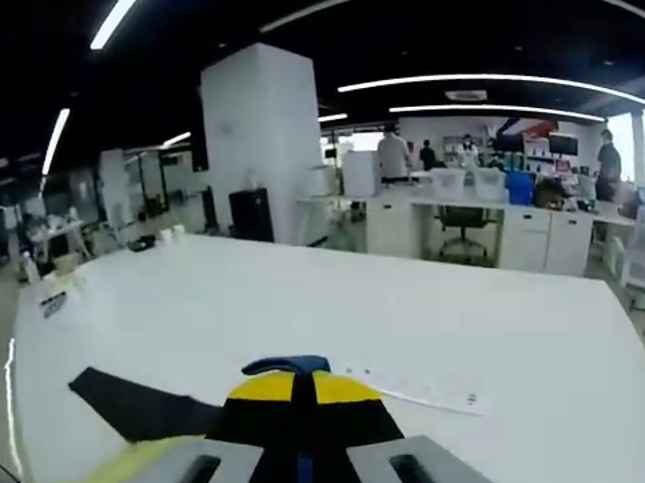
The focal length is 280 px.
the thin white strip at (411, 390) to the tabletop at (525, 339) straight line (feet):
1.0
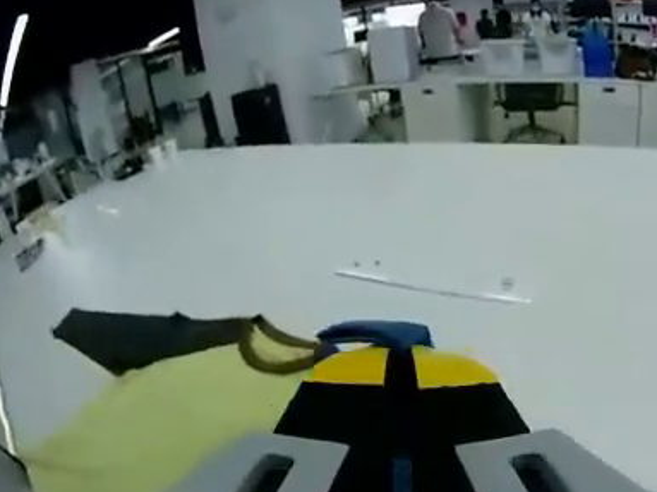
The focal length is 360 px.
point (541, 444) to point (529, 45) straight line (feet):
7.9
